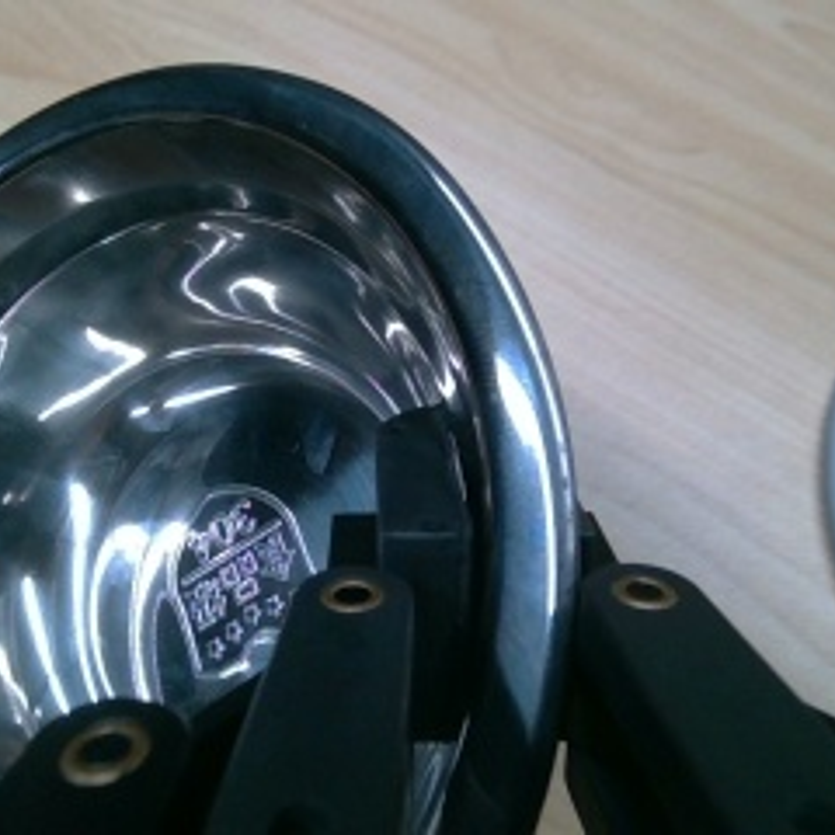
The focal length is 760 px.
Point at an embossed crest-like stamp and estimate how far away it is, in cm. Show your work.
Location: (241, 565)
Edges: (190, 653), (276, 502)
Size in pixels = sqrt((276 - 190)^2 + (653 - 502)^2) = 174 px
True size: about 3.6 cm
Depth = focal length * true size / size in pixels = 760 * 3.6 / 174 = 15.7 cm
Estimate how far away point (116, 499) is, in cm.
16.9
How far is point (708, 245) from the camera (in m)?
0.212
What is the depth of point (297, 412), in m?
0.159
